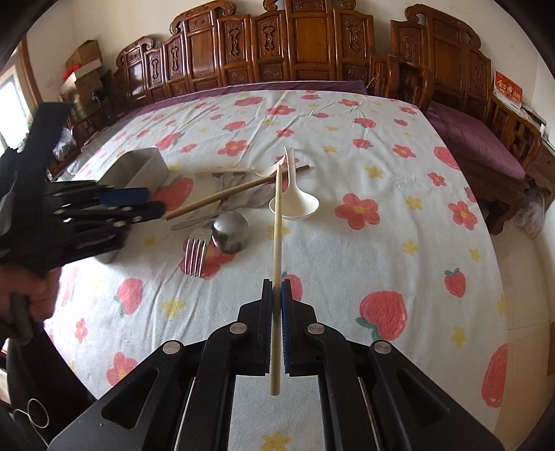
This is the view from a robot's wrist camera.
In the real world, how wide is the metal spoon at (230, 227)?
1: 1 centimetre 2: 2 centimetres 3: 4 centimetres
3
camera to the white ladle spoon at (299, 204) distance pls
1: 13 centimetres 2: 25 centimetres
2
How far is the metal spoon at (230, 227) from me, looking through this camera?
1: 38 centimetres 2: 14 centimetres 3: 23 centimetres
3
